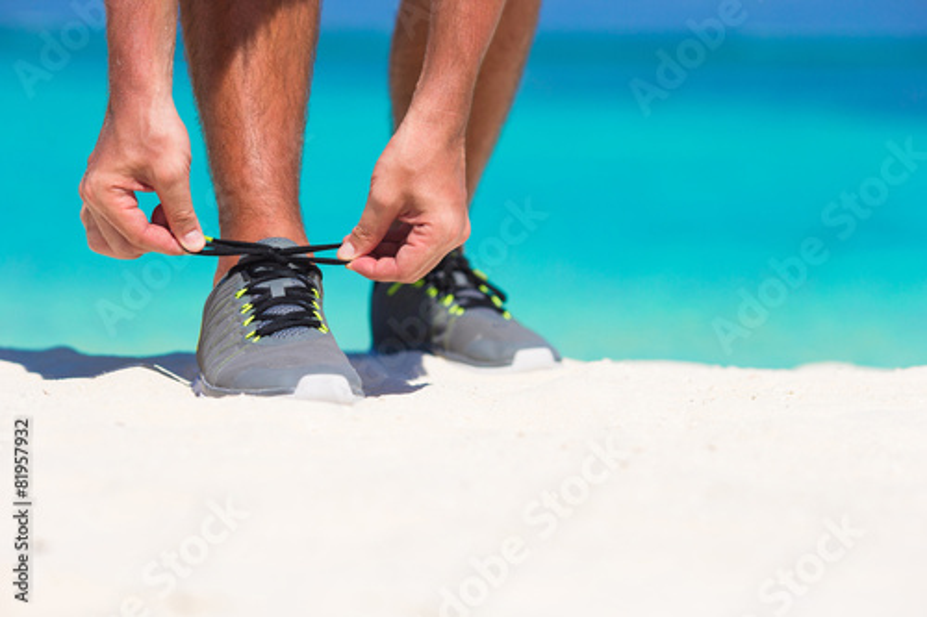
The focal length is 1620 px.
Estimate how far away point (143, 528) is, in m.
0.941
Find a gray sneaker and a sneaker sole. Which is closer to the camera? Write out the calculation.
Gray sneaker: at (455, 319), depth ≈ 149.2 cm
Sneaker sole: at (303, 390), depth ≈ 116.1 cm
Depths: 116.1 < 149.2
Closer: sneaker sole
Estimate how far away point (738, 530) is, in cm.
95.4
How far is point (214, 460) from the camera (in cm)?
101.0
